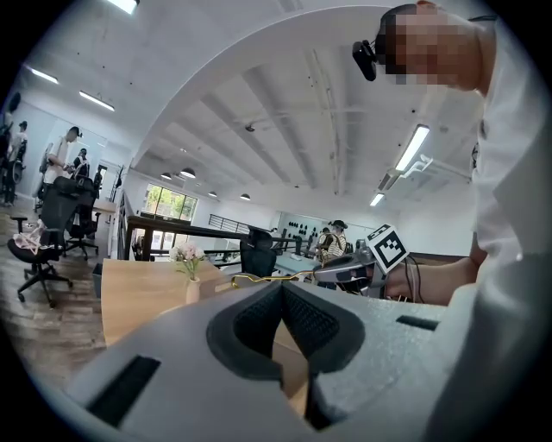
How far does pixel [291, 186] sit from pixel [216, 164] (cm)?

378.2 cm

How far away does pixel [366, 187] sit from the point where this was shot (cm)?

428.6 cm

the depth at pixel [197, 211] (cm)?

694.0 cm

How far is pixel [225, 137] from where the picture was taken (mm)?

3785 mm

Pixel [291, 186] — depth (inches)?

245.2 in

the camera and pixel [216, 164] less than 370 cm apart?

no

